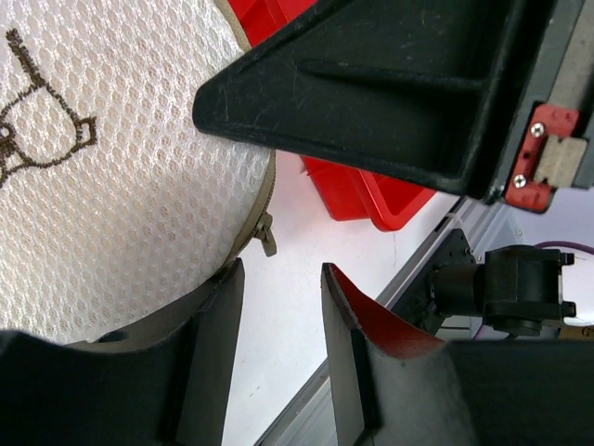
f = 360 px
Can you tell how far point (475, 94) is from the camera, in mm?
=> Around 81 mm.
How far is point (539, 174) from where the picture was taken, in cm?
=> Estimated at 7.0 cm.
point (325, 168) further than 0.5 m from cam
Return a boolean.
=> false
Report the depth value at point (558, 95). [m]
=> It's about 0.068 m away.
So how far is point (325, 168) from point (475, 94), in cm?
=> About 25.4 cm.
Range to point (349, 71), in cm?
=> That's 9.4 cm.
